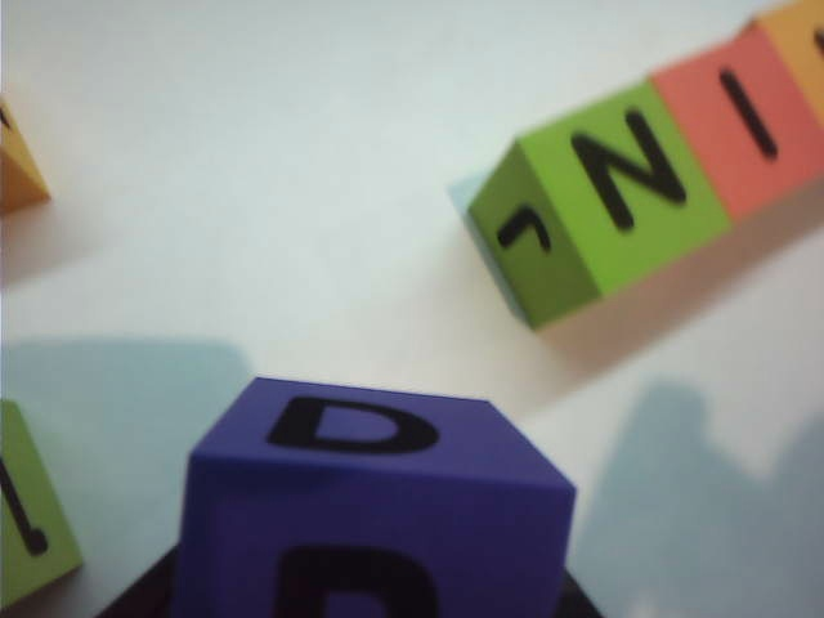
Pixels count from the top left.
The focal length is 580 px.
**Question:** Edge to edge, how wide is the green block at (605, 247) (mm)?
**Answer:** 69mm

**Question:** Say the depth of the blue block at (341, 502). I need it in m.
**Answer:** 0.072m

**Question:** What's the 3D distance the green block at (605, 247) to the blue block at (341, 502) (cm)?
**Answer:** 11.6cm

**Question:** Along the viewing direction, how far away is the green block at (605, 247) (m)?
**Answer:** 0.162m

